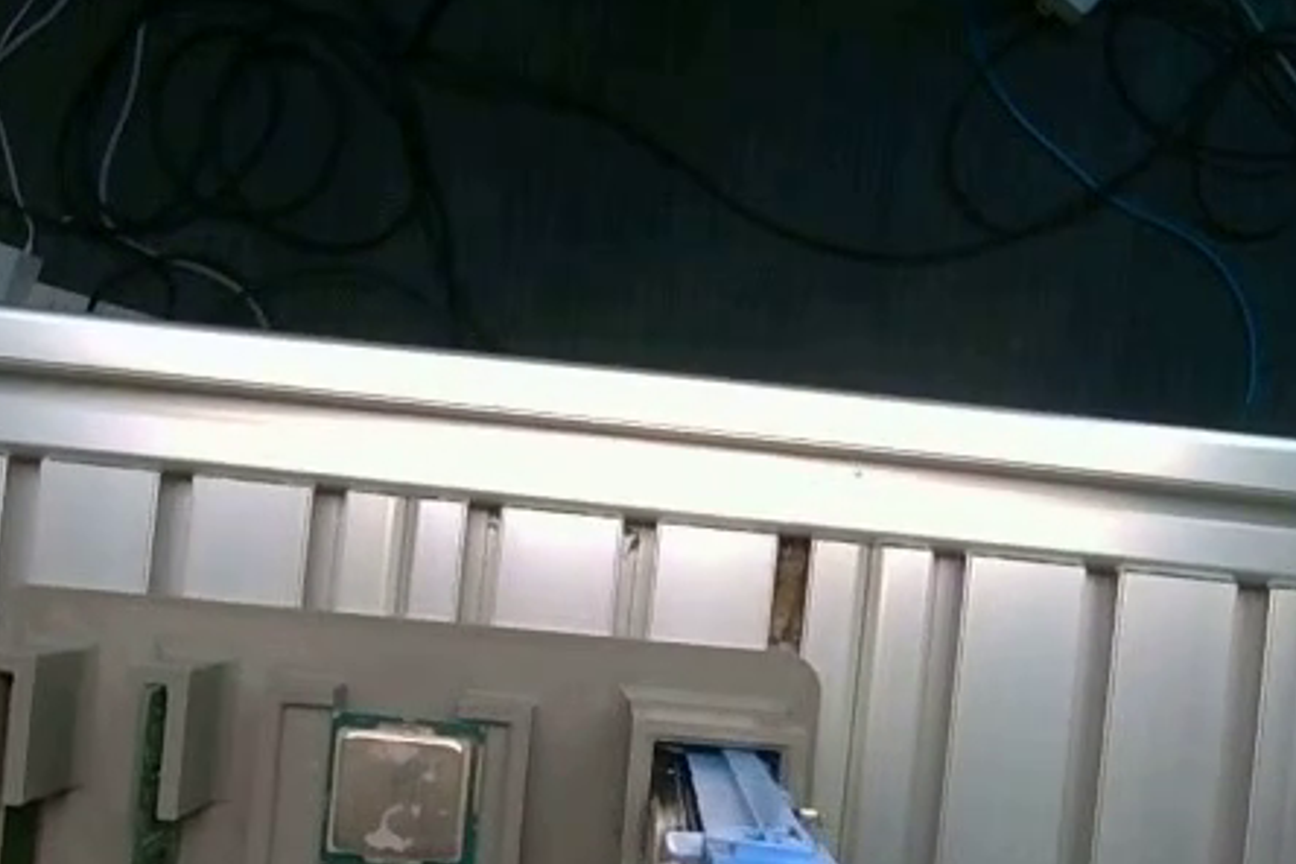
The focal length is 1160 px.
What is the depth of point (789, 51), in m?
1.120
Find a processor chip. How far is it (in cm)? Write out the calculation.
Position in the image: (398, 807)
Opposite edges: (331, 789), (471, 802)
Apparent size = √((471 − 331)² + (802 − 789)²) = 141 px
Physical size ≈ 3.4 cm
Depth = focal length × physical size ÷ apparent size = 1160 × 3.4 ÷ 141 = 28.0 cm
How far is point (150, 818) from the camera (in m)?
0.266
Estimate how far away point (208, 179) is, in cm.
112.8
